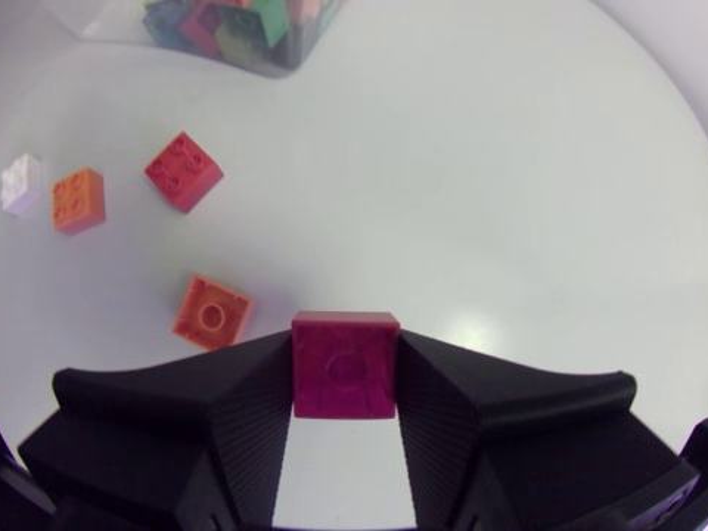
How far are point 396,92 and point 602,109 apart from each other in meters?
0.207

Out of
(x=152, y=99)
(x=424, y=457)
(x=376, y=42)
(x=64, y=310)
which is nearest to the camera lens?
(x=424, y=457)

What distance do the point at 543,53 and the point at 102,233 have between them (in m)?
0.369

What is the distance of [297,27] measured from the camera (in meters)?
0.144

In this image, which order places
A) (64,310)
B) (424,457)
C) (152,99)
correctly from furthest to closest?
(152,99)
(64,310)
(424,457)

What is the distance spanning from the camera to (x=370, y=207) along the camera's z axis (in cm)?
18.3

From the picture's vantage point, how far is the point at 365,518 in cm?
16.3

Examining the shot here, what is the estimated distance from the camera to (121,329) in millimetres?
158

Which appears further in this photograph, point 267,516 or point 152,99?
point 152,99

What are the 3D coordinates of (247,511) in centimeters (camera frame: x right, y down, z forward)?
(-2.1, 5.0, 5.2)

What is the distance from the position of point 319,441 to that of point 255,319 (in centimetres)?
7.6

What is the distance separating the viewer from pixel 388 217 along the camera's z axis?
0.602 feet

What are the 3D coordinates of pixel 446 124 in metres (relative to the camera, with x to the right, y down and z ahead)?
(0.059, -0.089, 0.195)

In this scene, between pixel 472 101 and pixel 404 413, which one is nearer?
pixel 404 413

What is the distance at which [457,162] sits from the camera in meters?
0.193

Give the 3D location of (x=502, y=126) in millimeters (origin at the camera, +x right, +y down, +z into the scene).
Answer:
(103, -95, 201)

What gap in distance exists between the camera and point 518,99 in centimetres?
20.7

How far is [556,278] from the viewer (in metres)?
0.194

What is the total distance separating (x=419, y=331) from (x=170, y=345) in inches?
5.41

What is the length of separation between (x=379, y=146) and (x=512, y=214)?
9.3 centimetres

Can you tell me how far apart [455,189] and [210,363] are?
0.170 meters

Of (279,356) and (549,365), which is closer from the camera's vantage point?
(279,356)

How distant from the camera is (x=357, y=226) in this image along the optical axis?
7.12 inches
